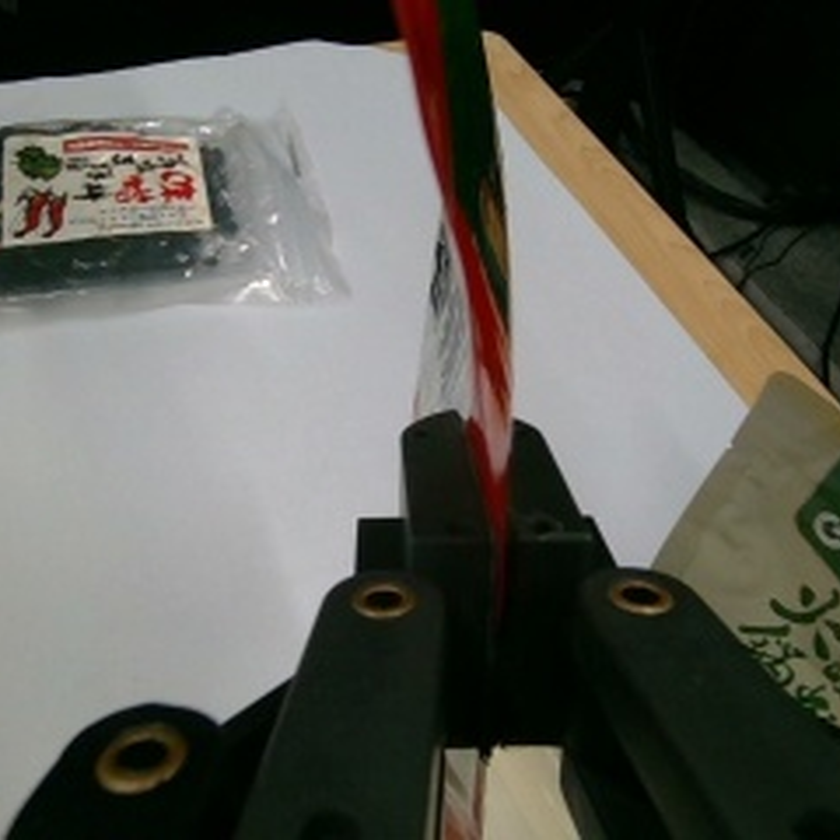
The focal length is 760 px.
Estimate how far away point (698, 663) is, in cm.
6.2
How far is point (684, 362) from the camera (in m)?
0.456
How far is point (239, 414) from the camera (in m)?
0.407
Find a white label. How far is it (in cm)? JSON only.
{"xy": [96, 183], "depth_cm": 47.5}
